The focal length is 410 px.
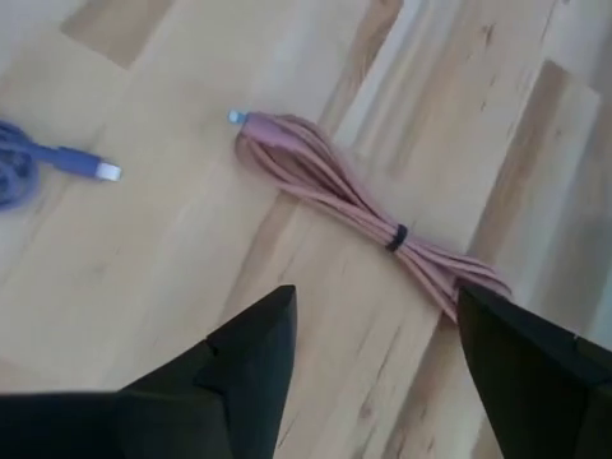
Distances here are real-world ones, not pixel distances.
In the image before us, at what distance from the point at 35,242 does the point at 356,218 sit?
0.432 feet

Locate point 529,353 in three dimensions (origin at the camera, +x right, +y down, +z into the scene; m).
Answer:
(0.039, 0.022, 0.069)

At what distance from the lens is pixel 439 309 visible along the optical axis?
19.9 cm

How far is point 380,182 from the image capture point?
7.90 inches

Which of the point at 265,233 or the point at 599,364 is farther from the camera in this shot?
the point at 265,233

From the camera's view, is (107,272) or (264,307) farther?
(107,272)

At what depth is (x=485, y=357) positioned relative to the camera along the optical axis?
0.284ft

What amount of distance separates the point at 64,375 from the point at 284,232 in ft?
0.340

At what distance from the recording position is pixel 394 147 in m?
0.204

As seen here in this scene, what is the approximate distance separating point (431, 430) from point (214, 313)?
116 mm

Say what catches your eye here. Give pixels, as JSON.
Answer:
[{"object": "purple cable", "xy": [5, 151]}, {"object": "pink cable", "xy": [398, 237]}]

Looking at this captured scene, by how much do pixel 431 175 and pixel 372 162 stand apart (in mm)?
32

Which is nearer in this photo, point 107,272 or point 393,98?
point 107,272

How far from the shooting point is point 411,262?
0.191 m

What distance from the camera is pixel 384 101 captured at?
0.677 ft

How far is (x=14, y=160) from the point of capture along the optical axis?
0.549 ft

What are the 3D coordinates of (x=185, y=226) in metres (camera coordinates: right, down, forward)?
(-0.051, -0.001, 0.183)

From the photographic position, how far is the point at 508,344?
7.6cm
